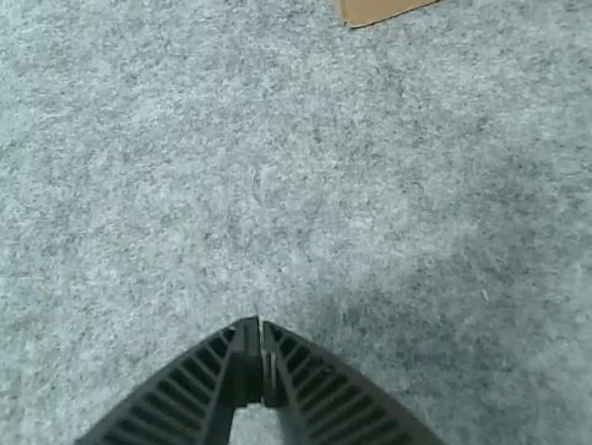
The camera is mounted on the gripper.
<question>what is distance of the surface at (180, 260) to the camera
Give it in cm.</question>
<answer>19.1 centimetres.</answer>
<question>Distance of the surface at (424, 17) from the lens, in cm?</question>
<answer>22.0 centimetres.</answer>
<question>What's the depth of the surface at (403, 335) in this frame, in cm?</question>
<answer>16.8 centimetres.</answer>
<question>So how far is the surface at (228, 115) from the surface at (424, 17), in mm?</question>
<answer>86 millimetres.</answer>
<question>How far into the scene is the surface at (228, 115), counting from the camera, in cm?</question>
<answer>21.5 centimetres.</answer>
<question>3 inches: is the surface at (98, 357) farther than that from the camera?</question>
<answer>Yes.</answer>
